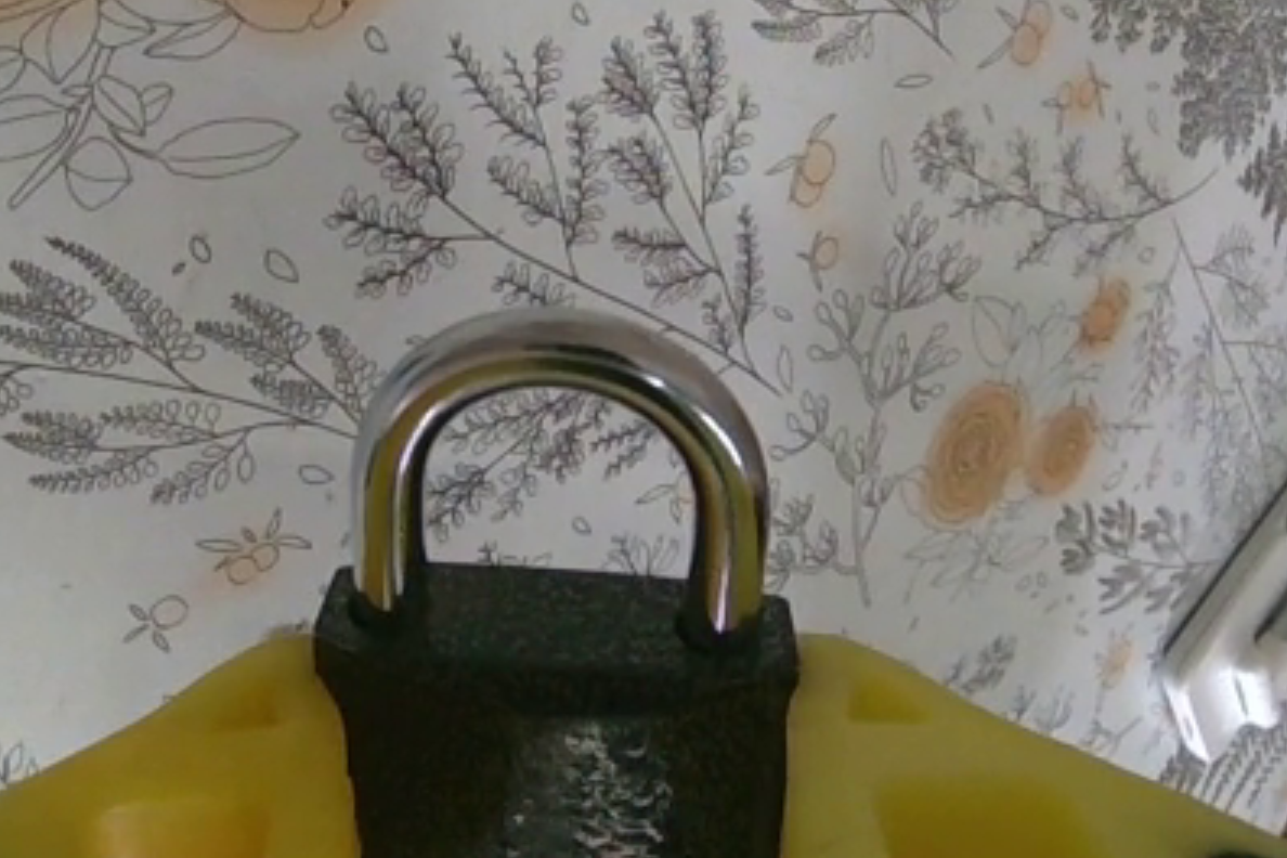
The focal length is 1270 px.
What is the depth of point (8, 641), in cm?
18.4
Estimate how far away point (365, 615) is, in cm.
8.6
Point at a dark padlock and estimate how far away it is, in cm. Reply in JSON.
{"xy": [567, 736], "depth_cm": 7.9}
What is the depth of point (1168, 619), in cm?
41.6
